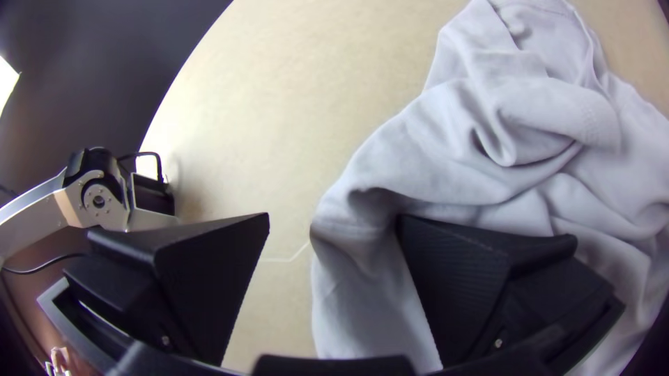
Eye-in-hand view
### Depth estimate for the surface at column 359, row 65, please.
A. 15.5 cm B. 44.7 cm C. 26.3 cm
A.

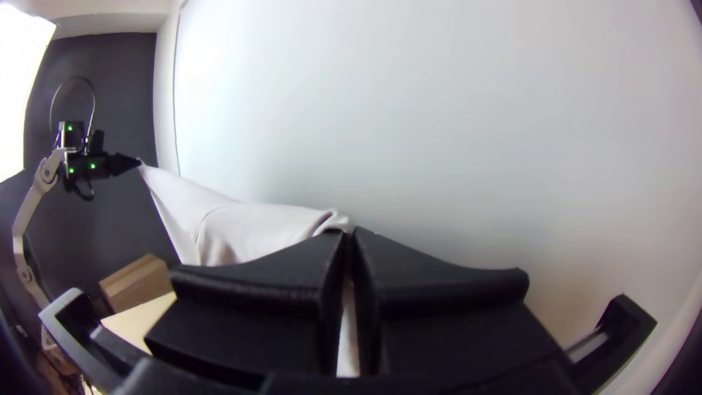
### Depth estimate for the surface at column 312, row 202, please.
A. 50.7 cm B. 11.0 cm C. 23.6 cm
A.

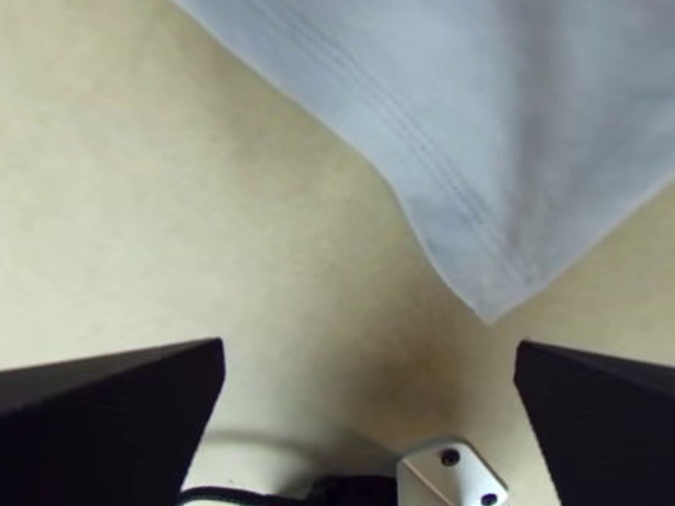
### Depth estimate for the hem seen at column 282, row 12, please.
A. 5.6 cm B. 11.6 cm C. 49.6 cm D. 23.9 cm
B.

